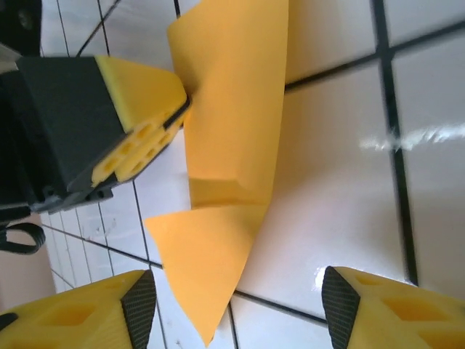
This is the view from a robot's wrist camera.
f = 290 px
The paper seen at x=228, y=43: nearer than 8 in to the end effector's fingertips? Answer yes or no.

yes

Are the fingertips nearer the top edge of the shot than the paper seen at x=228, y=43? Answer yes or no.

no

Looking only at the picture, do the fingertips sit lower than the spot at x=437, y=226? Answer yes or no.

yes

